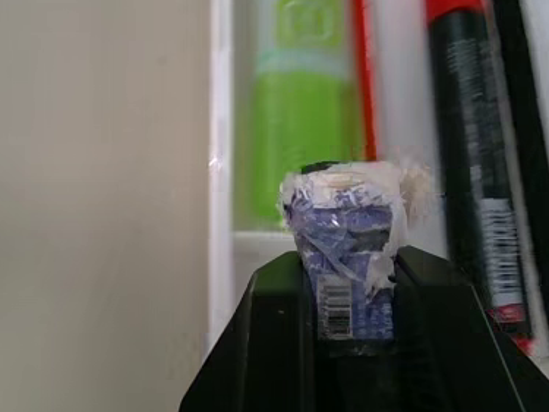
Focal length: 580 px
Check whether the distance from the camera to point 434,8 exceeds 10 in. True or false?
False.
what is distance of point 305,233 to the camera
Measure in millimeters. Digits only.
85
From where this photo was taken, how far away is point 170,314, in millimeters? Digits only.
138
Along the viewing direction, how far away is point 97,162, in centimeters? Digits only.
14.7
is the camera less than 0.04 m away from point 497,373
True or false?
False.
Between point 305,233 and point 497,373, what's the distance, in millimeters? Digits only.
33
